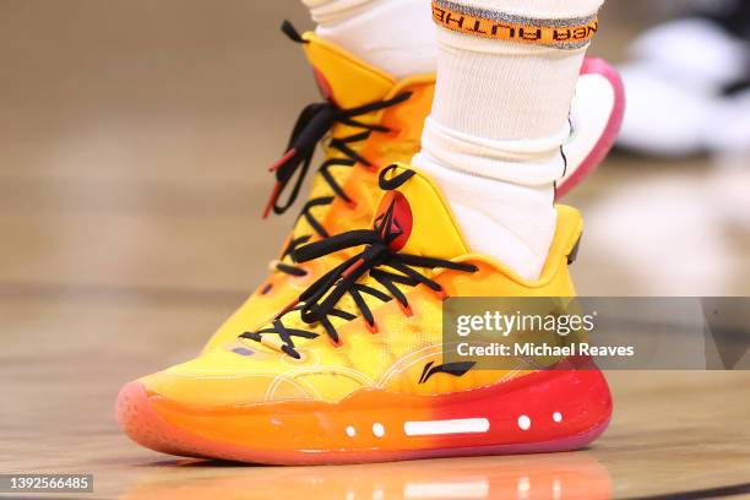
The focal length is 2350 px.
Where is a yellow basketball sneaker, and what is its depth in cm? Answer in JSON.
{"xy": [378, 357], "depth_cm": 147.9}
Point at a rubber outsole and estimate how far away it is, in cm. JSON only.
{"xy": [207, 447], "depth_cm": 143.1}
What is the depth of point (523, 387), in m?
1.505
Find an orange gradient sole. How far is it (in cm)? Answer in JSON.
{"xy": [381, 422], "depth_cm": 146.4}
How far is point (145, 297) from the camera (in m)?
2.190
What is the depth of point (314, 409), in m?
1.451
